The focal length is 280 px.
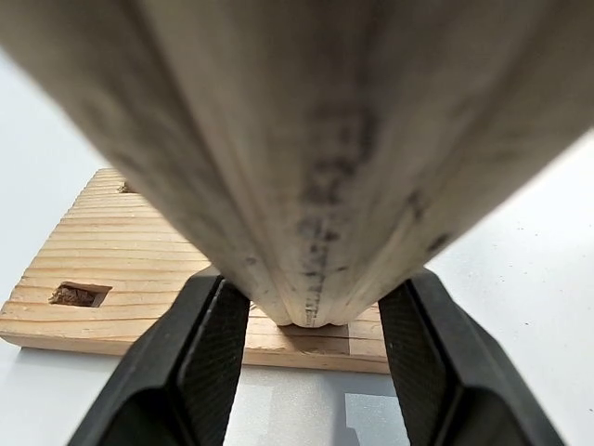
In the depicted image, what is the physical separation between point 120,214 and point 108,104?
17.0 cm

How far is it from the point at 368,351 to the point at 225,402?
64 millimetres

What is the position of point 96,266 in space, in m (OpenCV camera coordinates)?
(-0.115, 0.014, 0.156)

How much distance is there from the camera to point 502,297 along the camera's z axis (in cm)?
16.2

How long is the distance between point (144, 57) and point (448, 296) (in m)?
0.070

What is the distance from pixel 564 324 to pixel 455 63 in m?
0.186

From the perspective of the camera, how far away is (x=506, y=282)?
167 mm

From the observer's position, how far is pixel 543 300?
15.9 cm

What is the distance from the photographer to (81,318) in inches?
5.56

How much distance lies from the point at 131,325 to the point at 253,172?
134 mm

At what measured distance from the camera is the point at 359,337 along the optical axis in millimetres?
120

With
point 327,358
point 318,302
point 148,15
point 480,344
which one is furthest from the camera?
point 327,358

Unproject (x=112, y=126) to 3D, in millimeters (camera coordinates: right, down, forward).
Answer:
(-24, -14, 35)

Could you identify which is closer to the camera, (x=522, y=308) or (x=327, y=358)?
(x=327, y=358)

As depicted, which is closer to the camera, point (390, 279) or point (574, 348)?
point (390, 279)

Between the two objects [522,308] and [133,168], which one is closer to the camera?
[133,168]

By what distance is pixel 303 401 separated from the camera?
13.7 centimetres

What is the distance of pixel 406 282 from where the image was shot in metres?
0.071

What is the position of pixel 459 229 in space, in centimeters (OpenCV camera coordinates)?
(2.6, -0.2, 4.8)

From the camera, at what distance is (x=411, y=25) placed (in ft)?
0.081

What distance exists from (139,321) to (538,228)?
24.5 cm

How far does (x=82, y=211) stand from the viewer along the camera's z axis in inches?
6.96

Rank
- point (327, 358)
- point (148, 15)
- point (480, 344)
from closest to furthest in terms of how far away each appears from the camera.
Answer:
1. point (148, 15)
2. point (480, 344)
3. point (327, 358)
